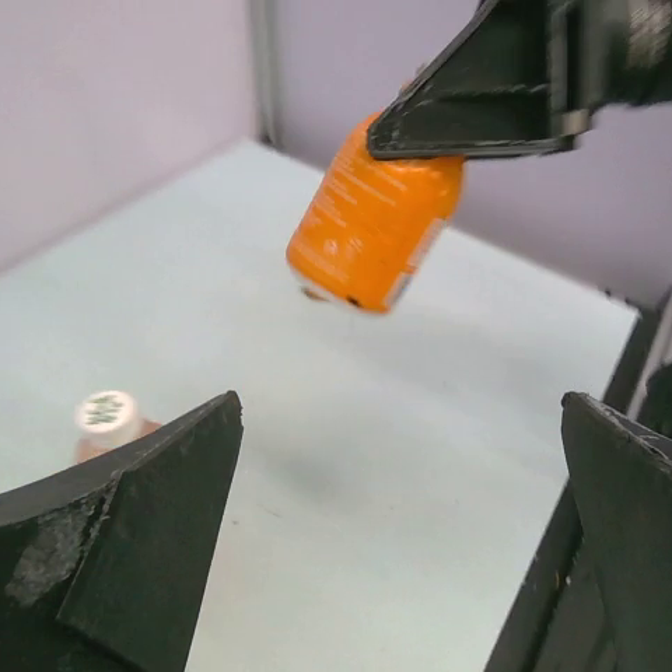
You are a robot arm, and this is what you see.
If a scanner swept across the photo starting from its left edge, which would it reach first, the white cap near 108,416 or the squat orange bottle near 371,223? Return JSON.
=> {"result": "the white cap"}
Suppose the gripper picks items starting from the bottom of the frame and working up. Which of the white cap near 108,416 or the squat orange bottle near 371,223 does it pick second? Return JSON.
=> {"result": "the squat orange bottle"}
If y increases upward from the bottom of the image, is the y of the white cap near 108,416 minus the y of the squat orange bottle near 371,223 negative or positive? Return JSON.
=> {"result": "negative"}
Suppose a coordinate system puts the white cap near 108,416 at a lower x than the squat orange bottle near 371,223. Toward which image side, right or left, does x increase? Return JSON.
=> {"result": "right"}
